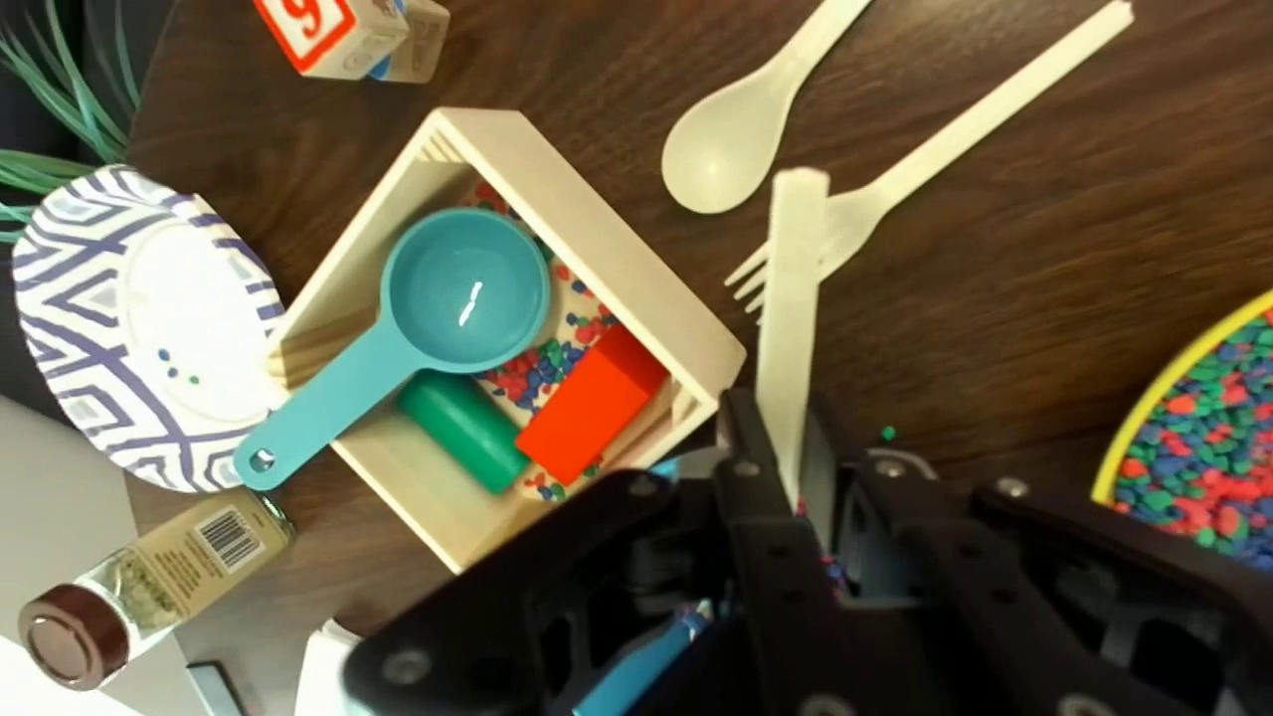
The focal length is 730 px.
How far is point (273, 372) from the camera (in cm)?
27.9
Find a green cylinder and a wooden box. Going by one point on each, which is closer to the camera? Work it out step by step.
Green cylinder: at (462, 430), depth ~ 30.5 cm
Wooden box: at (594, 234), depth ~ 25.7 cm
Compare the depths: 25.7 < 30.5
Closer: wooden box
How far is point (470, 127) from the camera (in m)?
0.240
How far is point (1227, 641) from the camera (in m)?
0.092
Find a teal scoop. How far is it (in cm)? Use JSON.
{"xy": [467, 268], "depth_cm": 28.1}
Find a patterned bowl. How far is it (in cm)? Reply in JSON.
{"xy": [189, 289], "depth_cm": 35.7}
